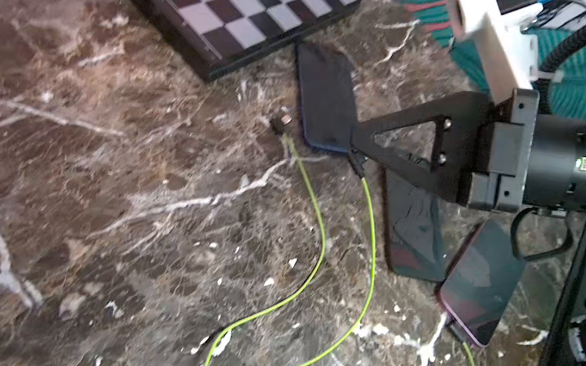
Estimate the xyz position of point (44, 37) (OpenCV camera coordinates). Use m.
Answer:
(-0.212, -0.117, 0.343)

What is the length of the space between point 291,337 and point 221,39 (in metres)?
0.274

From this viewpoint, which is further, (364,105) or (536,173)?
(364,105)

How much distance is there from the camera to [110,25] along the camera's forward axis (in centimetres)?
37.5

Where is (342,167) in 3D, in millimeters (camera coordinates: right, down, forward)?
(56, -16, 401)

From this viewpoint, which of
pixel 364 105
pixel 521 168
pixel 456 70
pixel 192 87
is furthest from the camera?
pixel 456 70

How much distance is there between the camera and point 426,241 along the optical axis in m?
0.388

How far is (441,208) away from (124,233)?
33.6cm

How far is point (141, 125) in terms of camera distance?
0.337 metres

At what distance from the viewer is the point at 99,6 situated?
1.250 feet

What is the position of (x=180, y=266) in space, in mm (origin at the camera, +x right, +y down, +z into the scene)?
(-85, 61, 292)

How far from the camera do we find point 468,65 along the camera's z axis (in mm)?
666

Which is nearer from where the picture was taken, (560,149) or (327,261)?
(560,149)

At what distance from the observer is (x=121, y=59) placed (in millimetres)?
361

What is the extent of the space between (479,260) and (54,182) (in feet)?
1.356

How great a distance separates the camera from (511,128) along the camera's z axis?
0.192 meters

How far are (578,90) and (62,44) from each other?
684 millimetres

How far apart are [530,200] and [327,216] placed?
188 millimetres

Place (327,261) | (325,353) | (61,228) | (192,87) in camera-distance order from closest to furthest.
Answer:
(61,228), (325,353), (327,261), (192,87)

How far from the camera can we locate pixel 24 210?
0.898 ft

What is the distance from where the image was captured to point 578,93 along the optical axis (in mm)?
546

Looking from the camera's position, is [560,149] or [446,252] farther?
[446,252]

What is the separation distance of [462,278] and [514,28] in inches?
9.93
